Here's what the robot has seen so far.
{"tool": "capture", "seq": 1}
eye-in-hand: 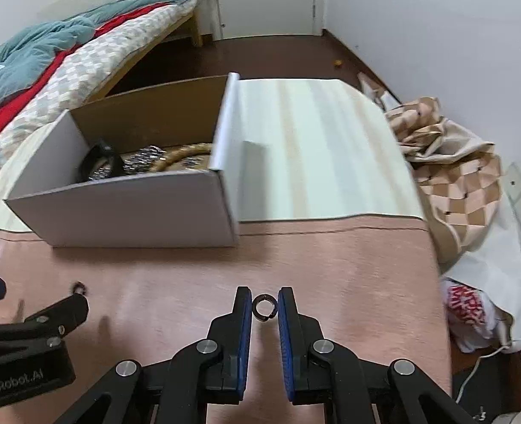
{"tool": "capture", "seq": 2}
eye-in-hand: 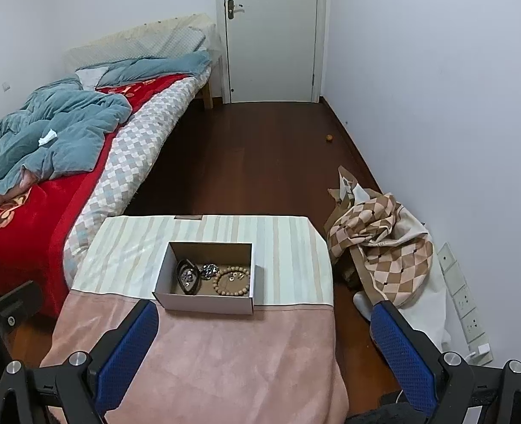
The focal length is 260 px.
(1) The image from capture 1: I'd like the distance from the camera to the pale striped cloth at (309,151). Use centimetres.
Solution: 23.2
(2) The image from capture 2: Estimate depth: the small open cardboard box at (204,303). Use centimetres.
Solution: 44.1
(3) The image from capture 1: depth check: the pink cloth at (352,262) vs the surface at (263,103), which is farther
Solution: surface at (263,103)
